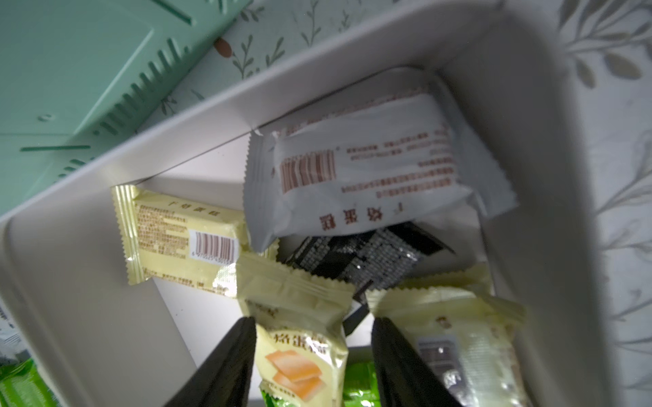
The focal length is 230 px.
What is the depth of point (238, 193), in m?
0.12
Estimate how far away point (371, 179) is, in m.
0.07
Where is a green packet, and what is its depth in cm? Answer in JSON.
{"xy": [361, 394], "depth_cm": 11.6}
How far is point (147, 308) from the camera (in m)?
0.14
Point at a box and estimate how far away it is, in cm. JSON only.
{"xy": [103, 335], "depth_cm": 11.2}
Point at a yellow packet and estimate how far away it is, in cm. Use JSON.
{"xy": [184, 239], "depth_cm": 11.4}
